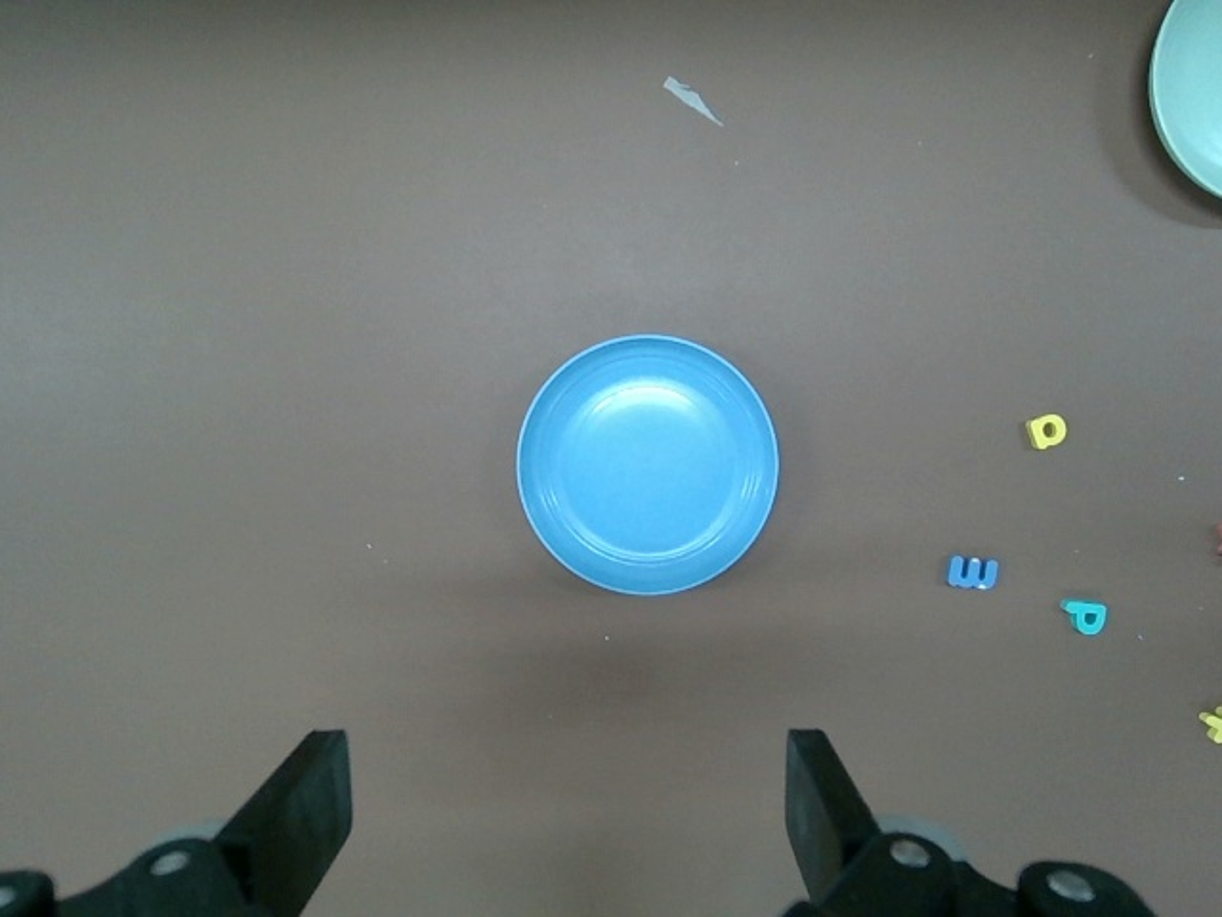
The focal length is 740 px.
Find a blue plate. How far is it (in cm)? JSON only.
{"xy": [646, 447], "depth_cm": 57.8}
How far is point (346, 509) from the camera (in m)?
0.60
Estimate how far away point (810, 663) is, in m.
0.59
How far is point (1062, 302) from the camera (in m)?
0.56
